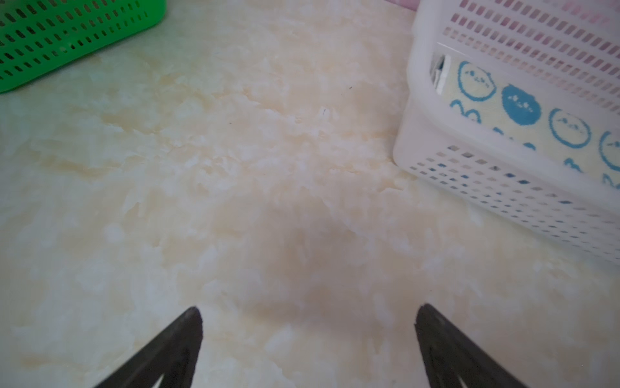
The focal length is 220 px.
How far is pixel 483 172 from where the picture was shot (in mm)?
160

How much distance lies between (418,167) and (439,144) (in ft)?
0.152

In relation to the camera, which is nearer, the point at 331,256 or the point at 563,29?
the point at 331,256

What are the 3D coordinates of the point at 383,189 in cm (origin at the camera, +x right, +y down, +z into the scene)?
(7.6, -0.4, 21.9)

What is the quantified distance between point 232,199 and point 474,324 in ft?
0.779

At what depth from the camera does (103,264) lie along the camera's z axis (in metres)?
0.166

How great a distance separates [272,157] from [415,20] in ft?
0.487

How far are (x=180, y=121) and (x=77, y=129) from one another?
86mm

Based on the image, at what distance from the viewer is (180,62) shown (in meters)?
0.235

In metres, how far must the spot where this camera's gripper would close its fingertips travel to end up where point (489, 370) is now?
0.062

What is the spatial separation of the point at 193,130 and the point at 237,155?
4.9 cm

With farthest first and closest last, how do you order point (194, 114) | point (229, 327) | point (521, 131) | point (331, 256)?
point (521, 131)
point (194, 114)
point (331, 256)
point (229, 327)

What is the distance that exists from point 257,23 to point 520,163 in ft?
0.969

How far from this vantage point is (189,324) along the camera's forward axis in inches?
3.32

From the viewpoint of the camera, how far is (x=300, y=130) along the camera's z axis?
0.748ft

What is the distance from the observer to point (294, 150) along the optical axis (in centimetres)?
21.9

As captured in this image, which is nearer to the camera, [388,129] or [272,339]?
[272,339]

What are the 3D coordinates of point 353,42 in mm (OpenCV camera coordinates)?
(58, -183, 280)

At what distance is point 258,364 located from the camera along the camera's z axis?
16.0 cm

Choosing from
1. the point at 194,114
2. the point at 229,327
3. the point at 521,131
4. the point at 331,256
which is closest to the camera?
the point at 229,327

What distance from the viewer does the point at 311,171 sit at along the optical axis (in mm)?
215

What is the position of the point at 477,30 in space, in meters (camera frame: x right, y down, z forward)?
(0.207, -0.187, 0.265)

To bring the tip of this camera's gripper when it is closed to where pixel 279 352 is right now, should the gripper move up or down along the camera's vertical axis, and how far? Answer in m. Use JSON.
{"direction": "down", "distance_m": 0.062}

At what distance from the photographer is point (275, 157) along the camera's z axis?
0.703 ft

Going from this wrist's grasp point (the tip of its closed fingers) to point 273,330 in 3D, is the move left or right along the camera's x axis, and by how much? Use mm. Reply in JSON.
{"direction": "left", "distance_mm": 26}

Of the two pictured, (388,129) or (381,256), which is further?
(388,129)

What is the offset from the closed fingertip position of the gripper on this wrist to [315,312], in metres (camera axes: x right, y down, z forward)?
(0.007, 0.039, 0.081)
